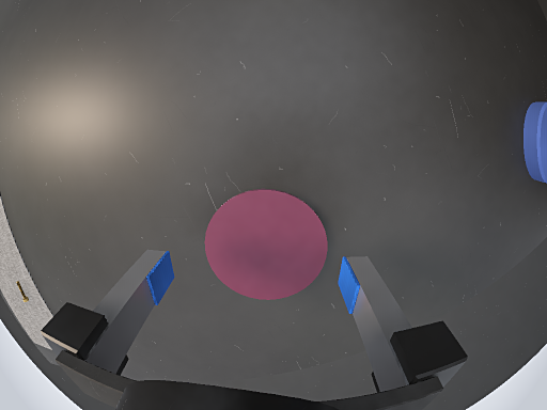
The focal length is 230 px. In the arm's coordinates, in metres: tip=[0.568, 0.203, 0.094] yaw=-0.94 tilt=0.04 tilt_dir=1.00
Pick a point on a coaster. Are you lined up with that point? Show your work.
Coaster: pixel (266, 243)
Going straight down, the gripper lands at: (258, 243)
Gap right in the image ≈ 0.005 m
Gap up in the image ≈ 0.000 m
Image right, in the arm's axes = (cos(yaw), sin(yaw)) = (cos(-0.94), sin(-0.94)) = (0.590, -0.808)
Image up, in the arm's axes = (-sin(yaw), cos(yaw)) = (0.808, 0.590)
Move = gap right × image right + gap up × image up = 0.005 × (0.590, -0.808) + 0.000 × (0.808, 0.590) = (0.003, -0.004) m
New position = tip + move = (0.568, 0.203) + (0.003, -0.004) = (0.571, 0.199) m
Length of the move = √(0.003² + (-0.004)²) = 0.005 m
Lined up (within 0.02 m)? 0.005 < 0.02, so yes
